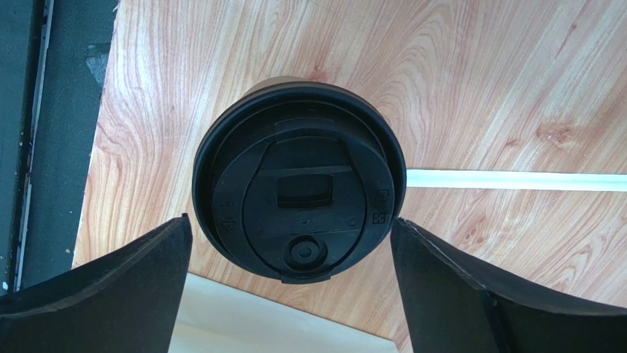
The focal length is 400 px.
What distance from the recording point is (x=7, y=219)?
24.4 cm

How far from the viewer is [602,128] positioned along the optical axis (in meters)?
0.28

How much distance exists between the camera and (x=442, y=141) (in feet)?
0.87

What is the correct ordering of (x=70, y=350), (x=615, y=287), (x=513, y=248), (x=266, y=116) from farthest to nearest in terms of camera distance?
1. (x=615, y=287)
2. (x=513, y=248)
3. (x=266, y=116)
4. (x=70, y=350)

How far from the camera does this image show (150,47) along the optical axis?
0.21 m

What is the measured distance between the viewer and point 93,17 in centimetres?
21.5

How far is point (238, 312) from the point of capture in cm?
28.9

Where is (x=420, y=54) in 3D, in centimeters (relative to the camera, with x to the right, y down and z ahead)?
(6.3, -7.3, 23.9)

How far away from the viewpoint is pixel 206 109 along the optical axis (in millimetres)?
234

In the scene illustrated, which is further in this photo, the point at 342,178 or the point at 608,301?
the point at 608,301

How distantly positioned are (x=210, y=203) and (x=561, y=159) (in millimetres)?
254

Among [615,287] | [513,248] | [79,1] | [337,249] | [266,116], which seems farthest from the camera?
[615,287]

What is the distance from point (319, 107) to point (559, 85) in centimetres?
19.7

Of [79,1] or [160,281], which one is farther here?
[79,1]

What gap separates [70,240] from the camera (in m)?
0.26

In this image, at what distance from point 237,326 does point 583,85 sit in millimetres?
281

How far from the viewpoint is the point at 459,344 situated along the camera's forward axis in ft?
0.29

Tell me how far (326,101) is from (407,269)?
66 mm

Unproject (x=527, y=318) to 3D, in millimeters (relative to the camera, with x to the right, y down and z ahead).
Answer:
(34, 23, 64)

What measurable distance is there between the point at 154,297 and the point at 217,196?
0.05 meters

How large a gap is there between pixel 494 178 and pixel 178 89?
0.724ft

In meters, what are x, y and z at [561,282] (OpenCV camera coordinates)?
(0.207, 0.089, 0.338)

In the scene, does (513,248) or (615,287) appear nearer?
(513,248)
